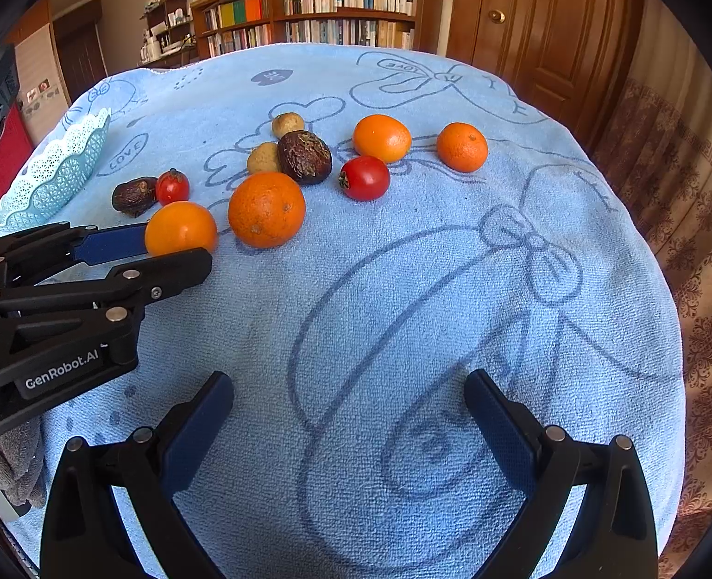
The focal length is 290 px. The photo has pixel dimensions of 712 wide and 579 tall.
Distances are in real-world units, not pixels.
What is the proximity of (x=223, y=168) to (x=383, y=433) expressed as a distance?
20.7 cm

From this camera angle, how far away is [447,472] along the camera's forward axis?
8.8 centimetres

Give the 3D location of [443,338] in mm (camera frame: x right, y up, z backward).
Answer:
(38, -21, -119)

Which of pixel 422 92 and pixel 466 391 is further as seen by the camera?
pixel 422 92

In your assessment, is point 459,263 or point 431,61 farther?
point 431,61

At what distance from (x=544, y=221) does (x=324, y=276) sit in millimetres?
148

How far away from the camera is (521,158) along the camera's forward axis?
0.641 ft

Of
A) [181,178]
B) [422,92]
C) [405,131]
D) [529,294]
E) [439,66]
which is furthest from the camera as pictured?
[439,66]

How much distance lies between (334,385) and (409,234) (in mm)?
89

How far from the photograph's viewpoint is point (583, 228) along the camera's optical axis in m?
0.15

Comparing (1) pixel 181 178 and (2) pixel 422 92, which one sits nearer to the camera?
(1) pixel 181 178

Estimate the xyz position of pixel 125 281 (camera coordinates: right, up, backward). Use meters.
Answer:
(-0.084, 0.003, -0.080)

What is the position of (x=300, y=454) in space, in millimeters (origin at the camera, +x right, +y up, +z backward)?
(-20, -62, -92)

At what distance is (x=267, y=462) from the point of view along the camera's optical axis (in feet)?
0.29

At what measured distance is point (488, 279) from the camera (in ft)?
0.44

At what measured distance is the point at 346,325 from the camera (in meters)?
0.12

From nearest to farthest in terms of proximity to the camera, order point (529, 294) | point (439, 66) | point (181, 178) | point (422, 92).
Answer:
point (529, 294), point (181, 178), point (422, 92), point (439, 66)

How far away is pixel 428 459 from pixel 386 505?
0.02 meters

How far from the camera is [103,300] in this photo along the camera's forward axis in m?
0.07

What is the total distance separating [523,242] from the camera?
143mm

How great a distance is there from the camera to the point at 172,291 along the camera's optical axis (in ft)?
0.35

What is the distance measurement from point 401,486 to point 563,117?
1451mm

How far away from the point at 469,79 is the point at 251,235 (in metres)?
0.41
